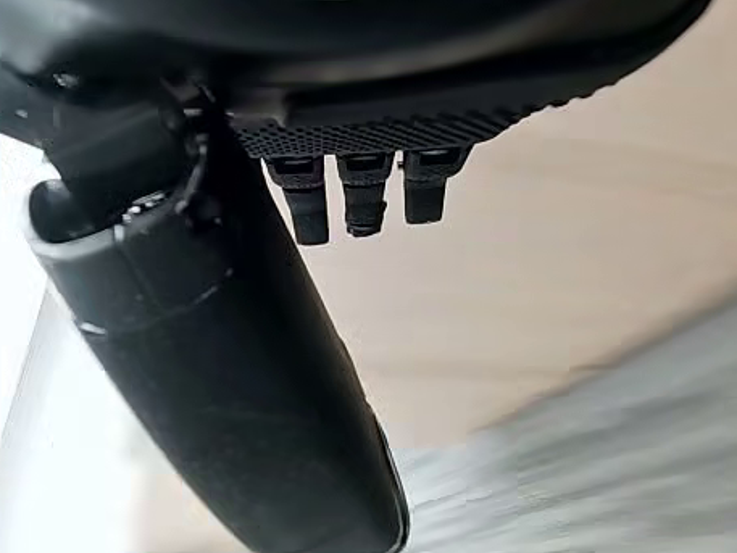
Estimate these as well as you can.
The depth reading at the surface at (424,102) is 6.5 cm.
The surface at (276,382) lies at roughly 6.4 cm from the camera.
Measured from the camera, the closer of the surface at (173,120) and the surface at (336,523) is the surface at (173,120).
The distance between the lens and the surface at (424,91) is 6.2 cm.
